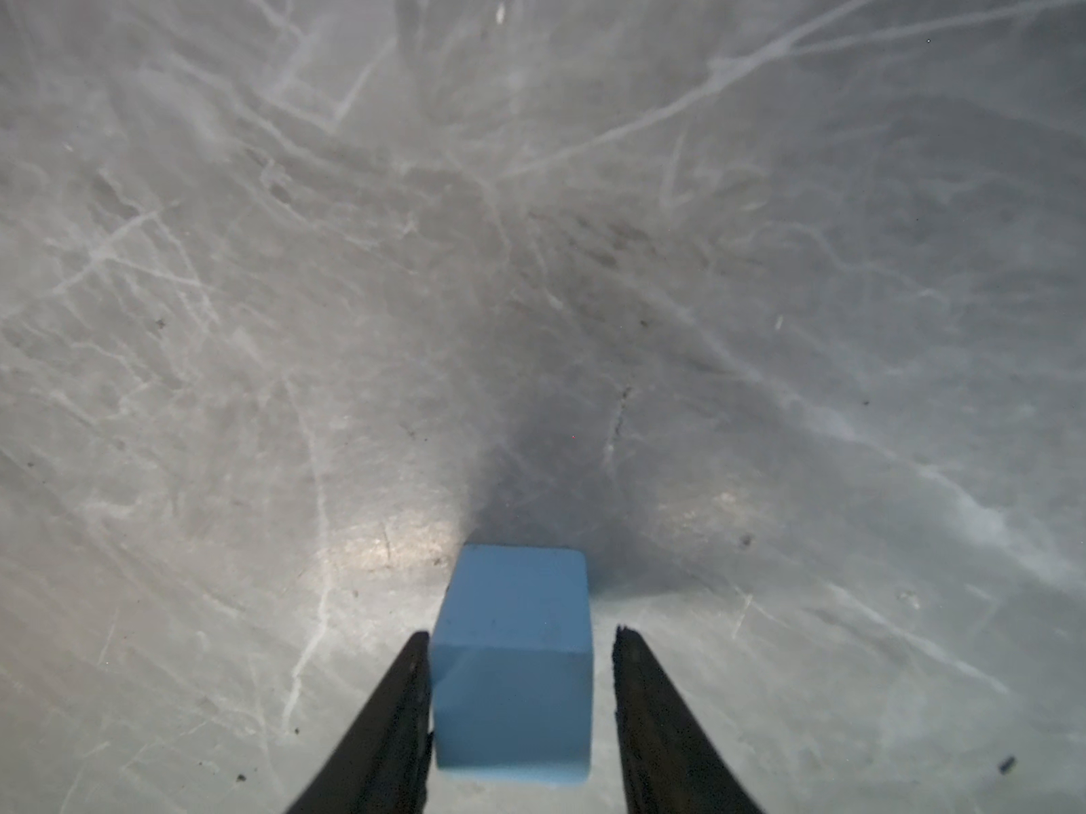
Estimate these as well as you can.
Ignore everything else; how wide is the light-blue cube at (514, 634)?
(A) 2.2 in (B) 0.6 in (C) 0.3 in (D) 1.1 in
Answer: D
